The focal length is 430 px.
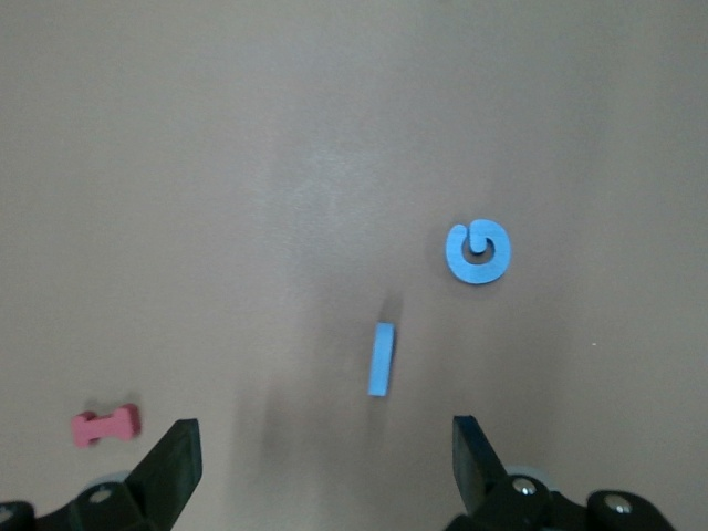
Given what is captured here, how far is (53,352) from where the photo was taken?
22.8cm

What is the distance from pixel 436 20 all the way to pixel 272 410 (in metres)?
0.22

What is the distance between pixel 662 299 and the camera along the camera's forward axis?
0.21 meters

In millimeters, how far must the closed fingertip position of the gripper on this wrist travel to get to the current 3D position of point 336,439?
62

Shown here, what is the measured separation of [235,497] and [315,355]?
0.09 m

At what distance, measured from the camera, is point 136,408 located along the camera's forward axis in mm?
225

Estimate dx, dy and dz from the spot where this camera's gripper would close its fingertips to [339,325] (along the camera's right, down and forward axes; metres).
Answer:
(0.002, -0.030, 0.056)

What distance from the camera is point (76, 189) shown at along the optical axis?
0.23 metres

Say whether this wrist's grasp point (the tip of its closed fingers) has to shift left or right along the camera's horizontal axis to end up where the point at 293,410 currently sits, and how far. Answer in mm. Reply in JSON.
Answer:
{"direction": "left", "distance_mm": 22}

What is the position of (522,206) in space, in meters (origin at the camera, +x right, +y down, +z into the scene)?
(0.084, -0.031, 0.216)

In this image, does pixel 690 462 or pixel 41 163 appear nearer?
pixel 690 462

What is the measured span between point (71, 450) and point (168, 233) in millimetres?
127

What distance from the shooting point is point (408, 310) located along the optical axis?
218mm

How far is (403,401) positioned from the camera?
0.714ft

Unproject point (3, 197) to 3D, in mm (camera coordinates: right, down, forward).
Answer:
(-192, -38, 231)

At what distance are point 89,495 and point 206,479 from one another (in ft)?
0.44

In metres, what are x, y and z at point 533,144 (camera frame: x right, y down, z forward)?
(0.090, -0.062, 0.216)

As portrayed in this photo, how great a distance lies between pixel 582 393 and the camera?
213mm

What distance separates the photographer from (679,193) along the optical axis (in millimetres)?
212

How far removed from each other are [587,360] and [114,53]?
0.969 ft

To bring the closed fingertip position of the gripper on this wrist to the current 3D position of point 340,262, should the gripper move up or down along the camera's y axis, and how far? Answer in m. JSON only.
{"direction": "up", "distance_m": 0.062}

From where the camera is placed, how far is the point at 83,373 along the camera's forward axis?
227 mm

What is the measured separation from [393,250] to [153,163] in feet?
0.45
